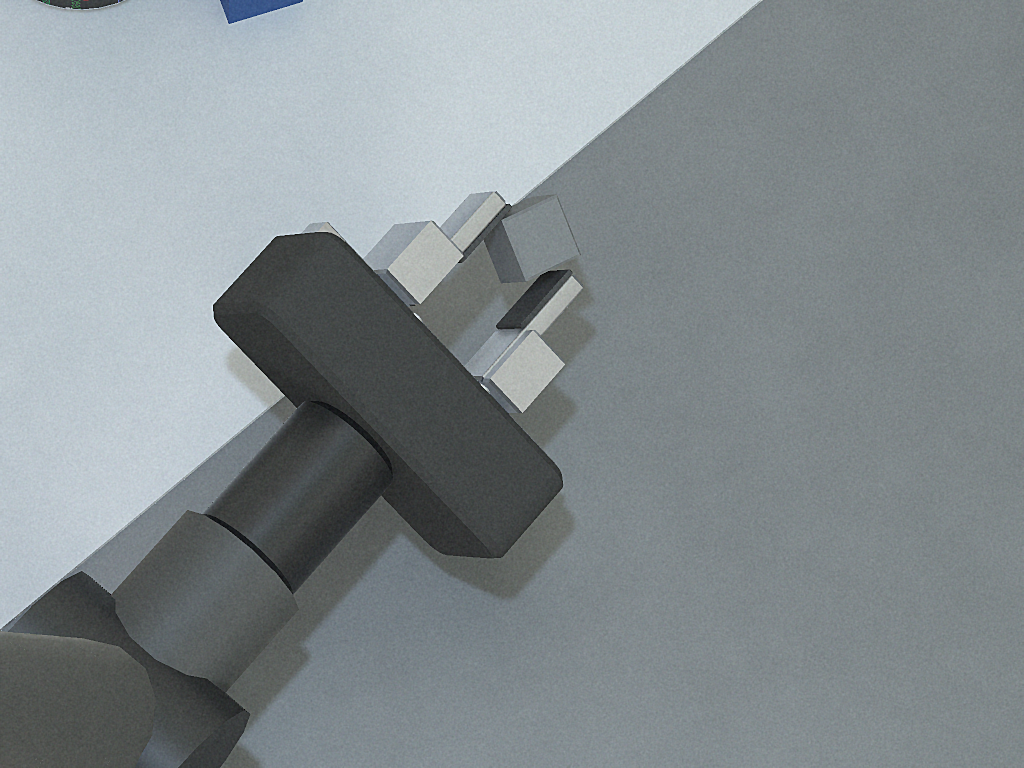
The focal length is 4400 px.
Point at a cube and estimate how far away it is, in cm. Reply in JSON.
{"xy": [531, 240], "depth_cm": 150.0}
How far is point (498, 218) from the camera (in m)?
1.496
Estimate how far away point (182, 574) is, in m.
1.439
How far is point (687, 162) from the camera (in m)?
1.613
